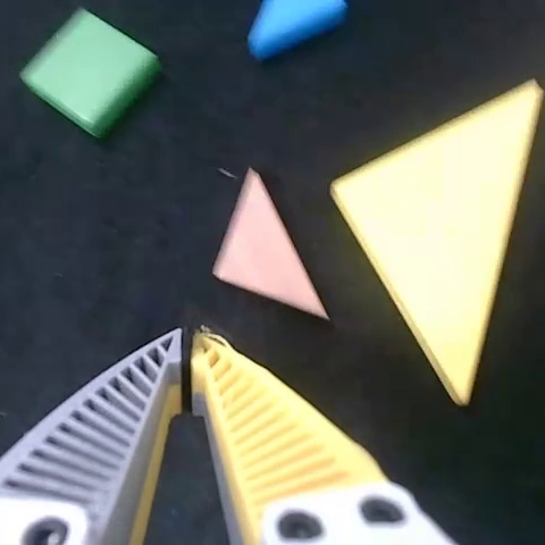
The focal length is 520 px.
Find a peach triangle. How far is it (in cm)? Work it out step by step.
Pixel: (262, 253)
Opposite edges: (217, 278), (292, 241)
Size in pixels = sqrt((292 - 217)^2 + (278 - 241)^2) = 84 px
True size ≈ 2.4 cm
Distance = focal length * true size / size in pixels = 520 * 2.4 / 84 = 14.9 cm
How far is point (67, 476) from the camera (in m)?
0.083
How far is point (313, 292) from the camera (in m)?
0.154
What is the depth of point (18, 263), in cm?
17.4
